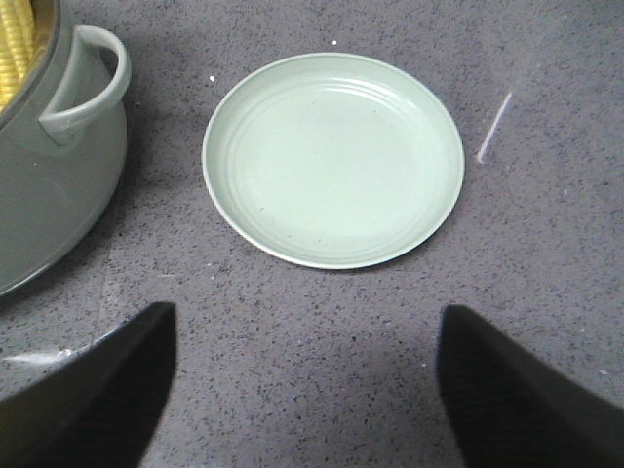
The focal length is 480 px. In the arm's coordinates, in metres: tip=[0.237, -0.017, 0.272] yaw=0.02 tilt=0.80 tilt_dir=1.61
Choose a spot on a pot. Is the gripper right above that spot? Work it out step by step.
Pot: pixel (50, 184)
Spot straight below the gripper: (310, 404)
Offset right in the picture: about -0.156 m
Offset up in the picture: about 0.115 m
Picture right, in the arm's axes = (cos(yaw), sin(yaw)) = (cos(0.02), sin(0.02)) = (1.000, 0.020)
Picture up, in the arm's axes = (-sin(yaw), cos(yaw)) = (-0.020, 1.000)
Move = offset right * picture right + offset up * picture up = -0.156 * (1.000, 0.020) + 0.115 * (-0.020, 1.000) = (-0.158, 0.112) m
Target = tip + move = (0.237, -0.017) + (-0.158, 0.112) = (0.079, 0.095) m
Length of the move = sqrt((-0.158)^2 + 0.112^2) = 0.194 m
Lined up (within 0.02 m)? 0.194 >= 0.02, so no
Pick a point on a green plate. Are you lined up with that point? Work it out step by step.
Green plate: pixel (331, 160)
Spot straight below the gripper: (310, 404)
Offset right in the picture: about 0.015 m
Offset up in the picture: about 0.186 m
Picture right, in the arm's axes = (cos(yaw), sin(yaw)) = (cos(0.02), sin(0.02)) = (1.000, 0.020)
Picture up, in the arm's axes = (-sin(yaw), cos(yaw)) = (-0.020, 1.000)
Move = offset right * picture right + offset up * picture up = 0.015 * (1.000, 0.020) + 0.186 * (-0.020, 1.000) = (0.011, 0.186) m
Target = tip + move = (0.237, -0.017) + (0.011, 0.186) = (0.248, 0.169) m
Length of the move = sqrt(0.011^2 + 0.186^2) = 0.186 m
Lined up (within 0.02 m)? 0.186 >= 0.02, so no
